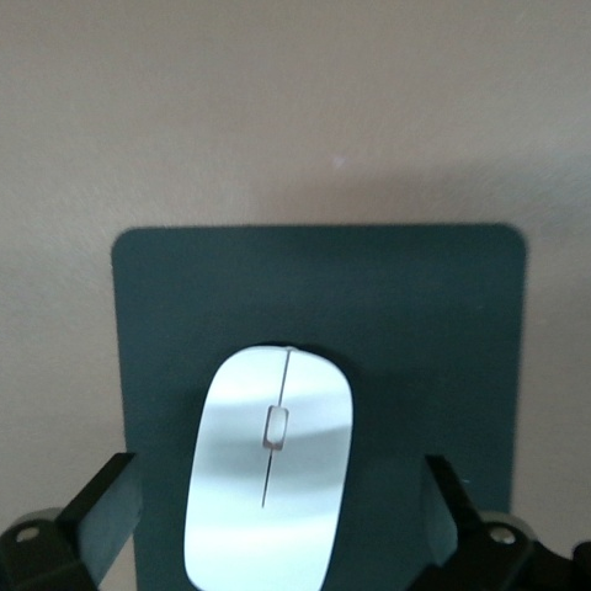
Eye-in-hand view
Which way, and how far, should the hand shift sideways to be centered on the white mouse? [millimeters] 4 left
Find how much the white mouse is above or below the end effector axis, per the wrist camera. [millimeters] 6 up
Ignoring left-right and up-down, how far ahead of the fingers along the gripper's axis is the white mouse? [millimeters] Leave out the unit. 13
